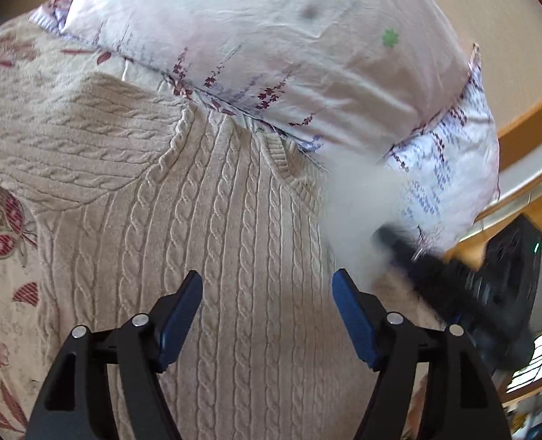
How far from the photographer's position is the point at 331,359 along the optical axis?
0.626 ft

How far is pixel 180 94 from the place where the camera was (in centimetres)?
20.7

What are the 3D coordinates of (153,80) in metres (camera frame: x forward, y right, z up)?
(0.187, -0.123, 0.147)

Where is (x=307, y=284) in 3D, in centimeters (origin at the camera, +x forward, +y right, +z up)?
(21.3, 3.5, -6.2)

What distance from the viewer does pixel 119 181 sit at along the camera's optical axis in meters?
0.131

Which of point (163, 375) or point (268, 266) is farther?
point (268, 266)

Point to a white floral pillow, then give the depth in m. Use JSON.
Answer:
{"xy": [269, 48], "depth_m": 0.170}

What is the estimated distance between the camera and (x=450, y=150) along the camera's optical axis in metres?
0.314

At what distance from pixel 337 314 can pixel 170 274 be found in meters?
0.174

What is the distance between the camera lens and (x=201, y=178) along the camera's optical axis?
0.181 metres

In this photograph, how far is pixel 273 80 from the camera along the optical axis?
0.662ft

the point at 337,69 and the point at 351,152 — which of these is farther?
the point at 351,152

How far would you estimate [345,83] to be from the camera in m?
0.206

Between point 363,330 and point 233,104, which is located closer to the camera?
point 363,330

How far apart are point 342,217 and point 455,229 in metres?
0.349

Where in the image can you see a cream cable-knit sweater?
(209, 212)

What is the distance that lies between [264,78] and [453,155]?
37.1 centimetres

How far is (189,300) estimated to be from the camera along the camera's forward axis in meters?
0.088

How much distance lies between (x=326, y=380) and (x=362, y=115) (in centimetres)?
29.8
